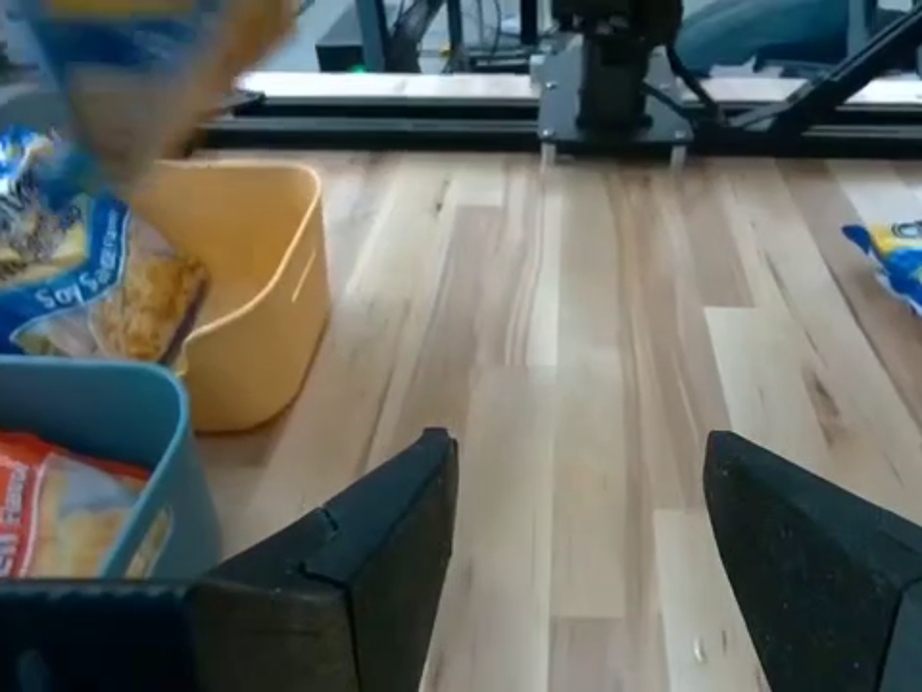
### Looking at the fingertips, which is closer: the blue packet located at x=54, y=277 or the teal bin located at x=104, y=406?
the teal bin

### Distance from the jaw tips to the orange bin located at x=233, y=210 along the approach axis?
26.0 cm

### The orange bin located at x=233, y=210 sideways from the fingers: how far?
left 18.2 cm

